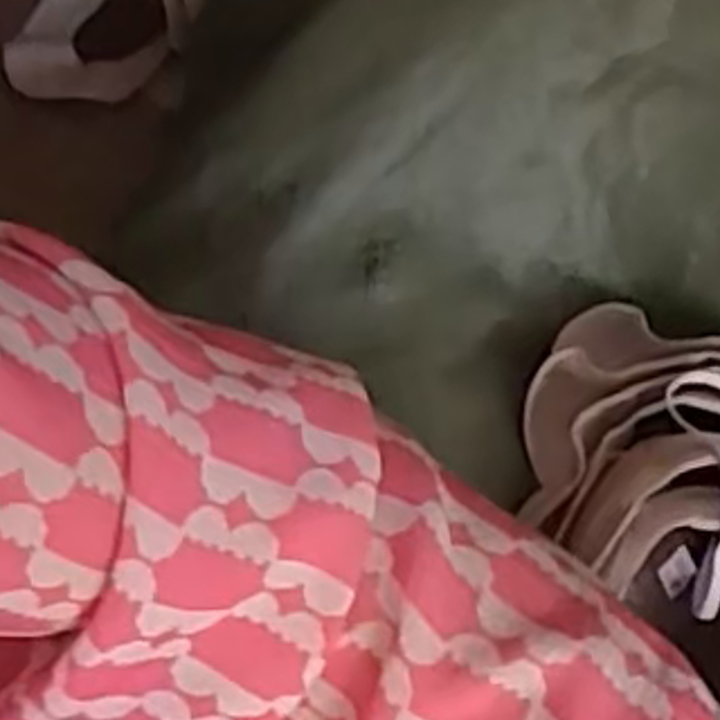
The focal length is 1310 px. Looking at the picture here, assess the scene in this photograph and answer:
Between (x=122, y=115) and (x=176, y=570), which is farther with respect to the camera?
(x=122, y=115)

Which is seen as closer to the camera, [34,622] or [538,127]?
[34,622]

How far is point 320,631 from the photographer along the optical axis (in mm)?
294

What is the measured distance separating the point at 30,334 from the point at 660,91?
670 mm

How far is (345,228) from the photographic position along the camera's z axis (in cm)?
82.6

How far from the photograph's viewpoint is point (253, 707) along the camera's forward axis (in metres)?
0.30

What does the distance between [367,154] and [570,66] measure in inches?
5.75

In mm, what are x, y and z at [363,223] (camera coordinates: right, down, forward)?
(2, -86, 825)

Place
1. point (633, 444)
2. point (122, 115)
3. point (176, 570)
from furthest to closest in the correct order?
1. point (122, 115)
2. point (633, 444)
3. point (176, 570)

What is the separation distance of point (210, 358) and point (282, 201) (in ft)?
1.80

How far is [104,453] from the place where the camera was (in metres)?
0.26

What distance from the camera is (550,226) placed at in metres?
0.87

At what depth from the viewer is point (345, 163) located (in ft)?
2.67

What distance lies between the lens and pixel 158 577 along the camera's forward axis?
0.882 feet

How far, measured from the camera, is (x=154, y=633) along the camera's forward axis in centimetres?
27.7

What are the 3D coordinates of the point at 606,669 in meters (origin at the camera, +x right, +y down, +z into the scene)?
(0.054, 0.068, 0.290)

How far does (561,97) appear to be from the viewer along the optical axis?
0.85 meters

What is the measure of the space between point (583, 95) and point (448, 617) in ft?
2.00

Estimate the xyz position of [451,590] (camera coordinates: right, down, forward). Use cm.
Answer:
(2.0, 5.2, 29.6)

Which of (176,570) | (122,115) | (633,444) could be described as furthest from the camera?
(122,115)

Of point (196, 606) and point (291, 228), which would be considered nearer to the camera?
point (196, 606)

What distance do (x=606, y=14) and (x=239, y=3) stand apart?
1.058 feet

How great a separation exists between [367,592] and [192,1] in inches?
32.83
